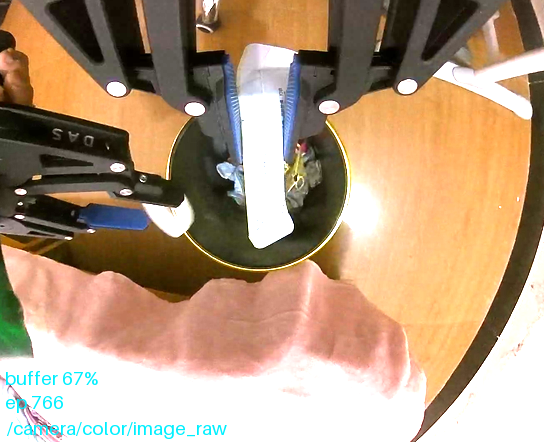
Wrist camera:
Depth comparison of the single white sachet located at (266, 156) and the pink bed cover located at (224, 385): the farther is the pink bed cover.
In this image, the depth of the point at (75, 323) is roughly 26.2 cm.
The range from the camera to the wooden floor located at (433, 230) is 53.6 cm.
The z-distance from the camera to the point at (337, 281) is 40.8 cm.
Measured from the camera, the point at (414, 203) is 52.4 cm away.
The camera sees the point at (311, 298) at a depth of 31.4 cm.
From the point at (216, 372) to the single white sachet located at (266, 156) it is 20.8 cm.
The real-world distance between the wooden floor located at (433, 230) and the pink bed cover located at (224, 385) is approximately 56.4 cm.
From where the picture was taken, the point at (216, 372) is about 21.5 cm away.
